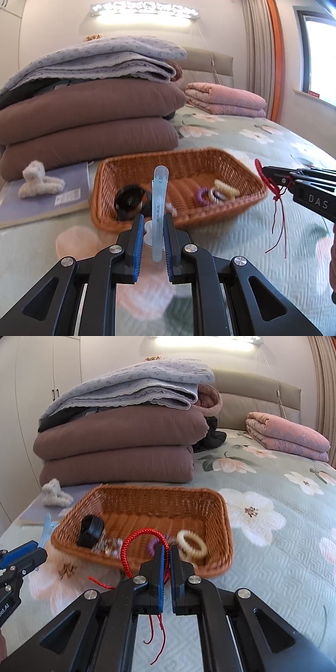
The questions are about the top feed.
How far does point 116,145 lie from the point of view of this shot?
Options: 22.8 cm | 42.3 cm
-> 42.3 cm
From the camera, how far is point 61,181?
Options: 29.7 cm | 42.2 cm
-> 29.7 cm
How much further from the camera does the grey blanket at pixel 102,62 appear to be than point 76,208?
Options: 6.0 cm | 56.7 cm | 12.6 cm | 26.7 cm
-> 12.6 cm
